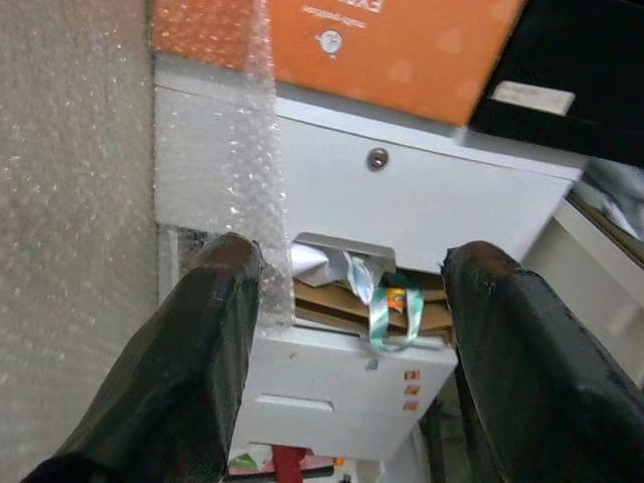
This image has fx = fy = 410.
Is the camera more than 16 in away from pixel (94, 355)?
no
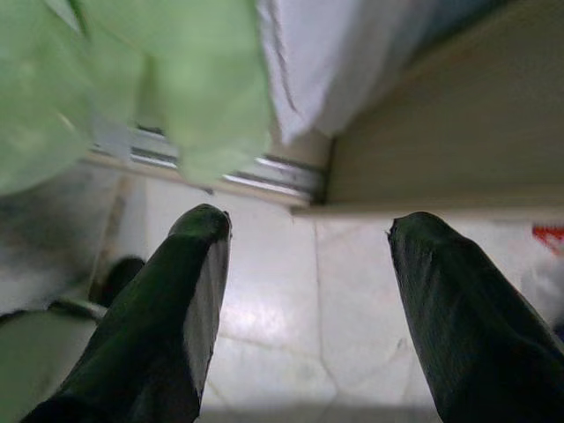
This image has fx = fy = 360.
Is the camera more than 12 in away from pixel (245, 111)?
no
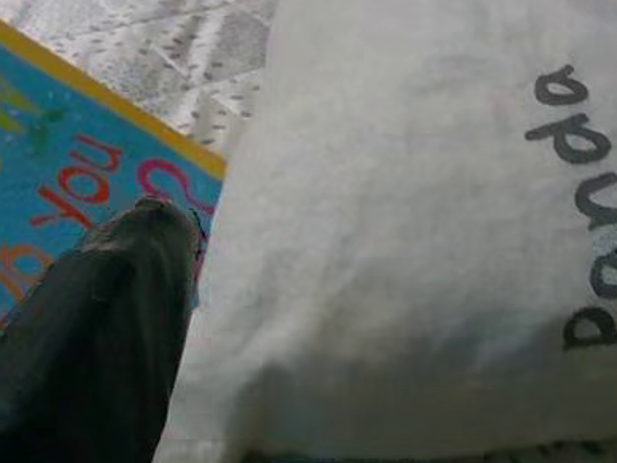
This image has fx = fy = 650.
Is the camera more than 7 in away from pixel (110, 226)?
no
